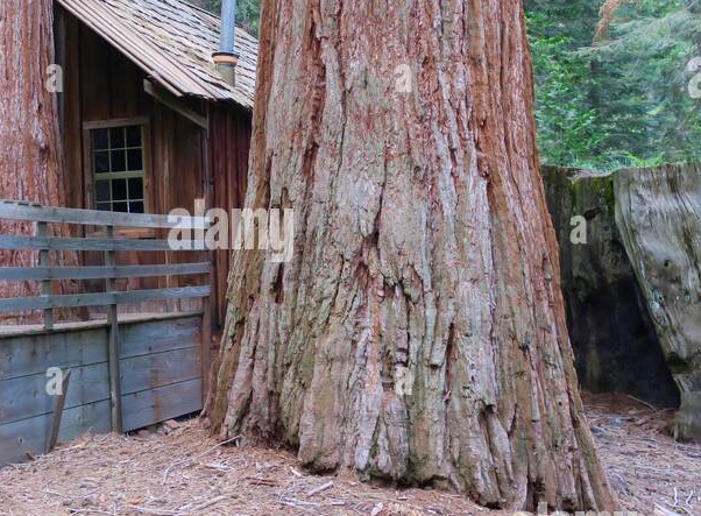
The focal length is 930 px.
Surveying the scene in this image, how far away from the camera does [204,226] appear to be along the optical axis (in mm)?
8549

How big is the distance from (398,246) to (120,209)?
27.5 feet

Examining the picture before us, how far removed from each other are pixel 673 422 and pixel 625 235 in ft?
4.27

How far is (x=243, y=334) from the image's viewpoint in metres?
4.54

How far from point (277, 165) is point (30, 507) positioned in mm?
1957

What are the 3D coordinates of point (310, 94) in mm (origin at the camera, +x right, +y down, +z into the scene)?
(-198, -766, 4438)

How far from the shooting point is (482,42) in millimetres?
4369

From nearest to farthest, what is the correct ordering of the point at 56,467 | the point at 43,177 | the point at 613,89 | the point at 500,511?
the point at 500,511 → the point at 56,467 → the point at 43,177 → the point at 613,89

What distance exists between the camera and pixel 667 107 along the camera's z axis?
81.1 ft

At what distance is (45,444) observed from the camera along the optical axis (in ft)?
19.0

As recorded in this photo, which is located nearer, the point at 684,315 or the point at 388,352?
the point at 388,352

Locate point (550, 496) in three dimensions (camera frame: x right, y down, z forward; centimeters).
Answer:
(84, 102, 410)

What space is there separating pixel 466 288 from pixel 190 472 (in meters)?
1.50

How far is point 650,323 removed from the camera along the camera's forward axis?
6722 mm

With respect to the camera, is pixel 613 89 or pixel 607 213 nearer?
pixel 607 213

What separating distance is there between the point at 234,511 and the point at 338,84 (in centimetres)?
197

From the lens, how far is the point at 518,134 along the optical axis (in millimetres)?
4471

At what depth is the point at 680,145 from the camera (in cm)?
2332

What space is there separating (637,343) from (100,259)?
24.3ft

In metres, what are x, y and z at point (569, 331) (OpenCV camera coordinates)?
(1.66, 0.57, 7.46)

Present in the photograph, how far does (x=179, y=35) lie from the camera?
1204cm

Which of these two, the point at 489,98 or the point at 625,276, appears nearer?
the point at 489,98

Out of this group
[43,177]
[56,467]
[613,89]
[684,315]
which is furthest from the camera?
[613,89]
